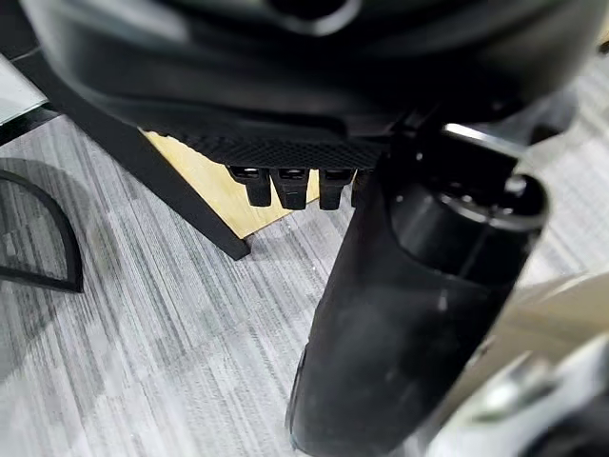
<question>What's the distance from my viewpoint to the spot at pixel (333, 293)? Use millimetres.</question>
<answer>Its depth is about 71 mm.</answer>
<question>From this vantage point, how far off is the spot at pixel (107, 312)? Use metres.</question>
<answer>Around 0.655 m.</answer>
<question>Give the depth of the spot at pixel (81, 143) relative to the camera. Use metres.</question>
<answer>Close to 0.806 m.</answer>
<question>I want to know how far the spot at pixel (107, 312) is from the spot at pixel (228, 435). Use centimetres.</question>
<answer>Around 38.5 cm.</answer>
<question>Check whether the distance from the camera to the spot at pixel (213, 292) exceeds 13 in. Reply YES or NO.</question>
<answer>YES</answer>
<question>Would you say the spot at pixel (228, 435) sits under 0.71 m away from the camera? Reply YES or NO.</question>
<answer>YES</answer>
